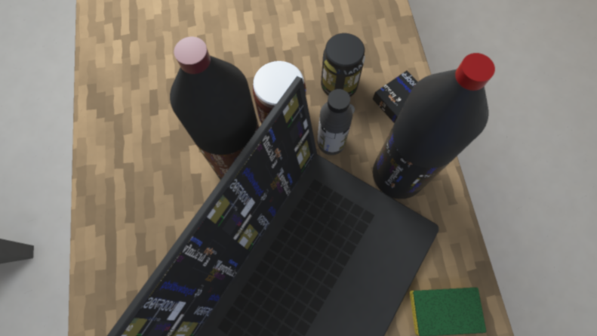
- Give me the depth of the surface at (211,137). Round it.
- 17 in
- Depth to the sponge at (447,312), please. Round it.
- 22 in
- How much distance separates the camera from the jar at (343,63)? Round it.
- 23 in
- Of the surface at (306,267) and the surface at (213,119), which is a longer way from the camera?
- The surface at (306,267)
